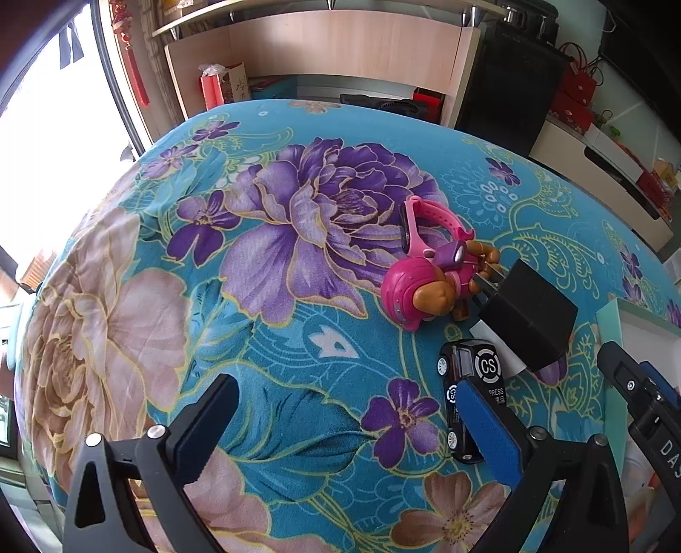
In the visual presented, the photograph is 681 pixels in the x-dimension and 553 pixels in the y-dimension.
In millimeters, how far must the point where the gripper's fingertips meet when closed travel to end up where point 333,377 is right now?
13

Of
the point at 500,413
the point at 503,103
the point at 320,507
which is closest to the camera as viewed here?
the point at 500,413

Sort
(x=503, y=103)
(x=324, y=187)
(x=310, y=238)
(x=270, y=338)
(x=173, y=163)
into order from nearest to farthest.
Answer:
(x=270, y=338), (x=310, y=238), (x=324, y=187), (x=173, y=163), (x=503, y=103)

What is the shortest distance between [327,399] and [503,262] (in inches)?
6.62

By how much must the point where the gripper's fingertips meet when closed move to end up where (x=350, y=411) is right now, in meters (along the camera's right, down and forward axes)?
(0.003, 0.025, -0.001)

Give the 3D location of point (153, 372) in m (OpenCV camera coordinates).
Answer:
(-0.125, 0.047, 0.132)

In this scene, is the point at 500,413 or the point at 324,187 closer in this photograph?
the point at 500,413

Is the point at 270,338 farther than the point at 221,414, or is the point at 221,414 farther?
the point at 270,338

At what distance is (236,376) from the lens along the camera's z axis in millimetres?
136

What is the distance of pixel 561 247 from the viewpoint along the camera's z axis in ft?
0.63

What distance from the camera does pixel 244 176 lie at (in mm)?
213

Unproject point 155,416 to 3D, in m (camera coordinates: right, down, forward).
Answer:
(-0.118, 0.072, 0.119)

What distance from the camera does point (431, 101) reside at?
95.1 centimetres

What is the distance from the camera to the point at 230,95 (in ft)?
2.74

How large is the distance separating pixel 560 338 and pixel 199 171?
0.33 metres

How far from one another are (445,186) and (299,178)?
0.444ft

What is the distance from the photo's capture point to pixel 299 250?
0.18m

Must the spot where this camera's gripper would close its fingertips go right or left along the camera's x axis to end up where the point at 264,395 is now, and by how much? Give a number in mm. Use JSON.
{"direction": "left", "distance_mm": 44}

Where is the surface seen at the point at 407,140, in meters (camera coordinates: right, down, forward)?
(0.069, -0.180, 0.250)

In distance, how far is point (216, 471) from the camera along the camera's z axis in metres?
0.11

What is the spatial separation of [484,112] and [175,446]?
1289 millimetres

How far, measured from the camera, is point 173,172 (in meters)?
0.22

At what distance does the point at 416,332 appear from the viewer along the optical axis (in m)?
0.15

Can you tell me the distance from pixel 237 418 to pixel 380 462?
8.1 cm

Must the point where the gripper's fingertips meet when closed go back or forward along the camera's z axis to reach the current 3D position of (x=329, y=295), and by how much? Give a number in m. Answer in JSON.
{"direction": "forward", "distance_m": 0.033}

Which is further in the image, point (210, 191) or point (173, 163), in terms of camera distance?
point (173, 163)

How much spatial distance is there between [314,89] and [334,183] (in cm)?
154.2
